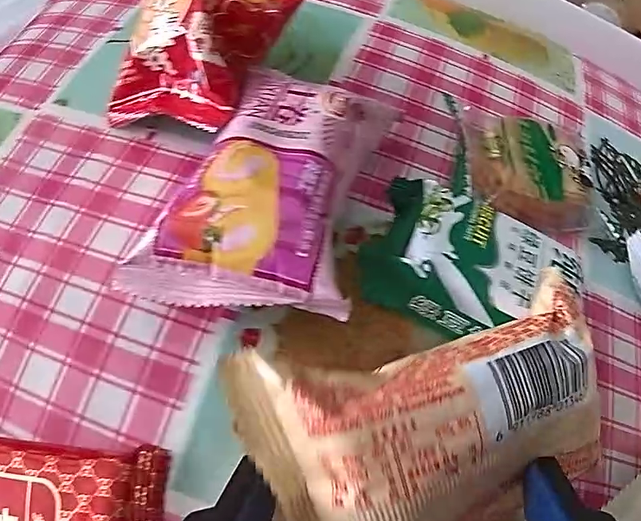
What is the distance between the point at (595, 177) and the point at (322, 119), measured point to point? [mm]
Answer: 148 millimeters
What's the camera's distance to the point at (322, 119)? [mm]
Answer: 154 millimeters
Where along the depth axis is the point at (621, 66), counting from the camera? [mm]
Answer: 290 millimeters
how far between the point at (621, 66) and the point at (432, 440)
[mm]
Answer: 333 millimeters
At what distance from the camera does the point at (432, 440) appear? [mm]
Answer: 90 millimeters
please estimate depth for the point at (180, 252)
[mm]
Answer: 132 millimeters
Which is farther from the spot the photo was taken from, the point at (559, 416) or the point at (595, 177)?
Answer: The point at (595, 177)
